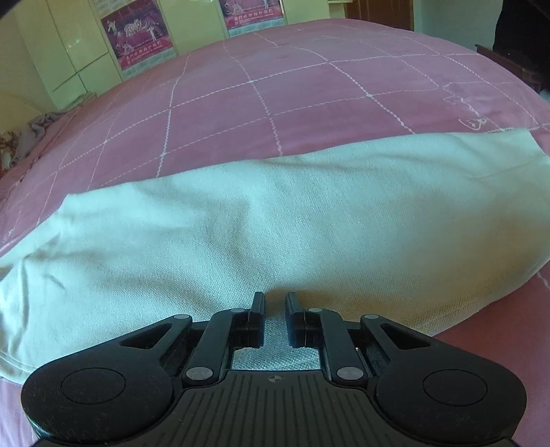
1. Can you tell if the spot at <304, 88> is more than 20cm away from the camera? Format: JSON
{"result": true}
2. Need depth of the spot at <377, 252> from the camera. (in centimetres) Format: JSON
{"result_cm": 15.9}
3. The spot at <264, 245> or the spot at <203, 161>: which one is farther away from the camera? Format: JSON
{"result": "spot at <203, 161>"}
